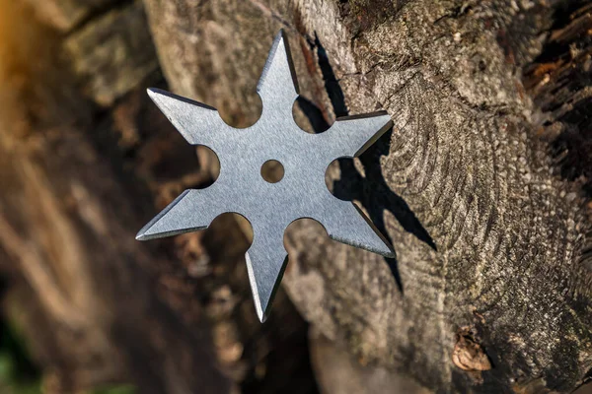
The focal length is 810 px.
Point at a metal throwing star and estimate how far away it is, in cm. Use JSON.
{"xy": [264, 193], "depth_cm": 27.1}
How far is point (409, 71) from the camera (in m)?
0.255
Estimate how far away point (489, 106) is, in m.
0.240
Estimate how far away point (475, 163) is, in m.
0.251
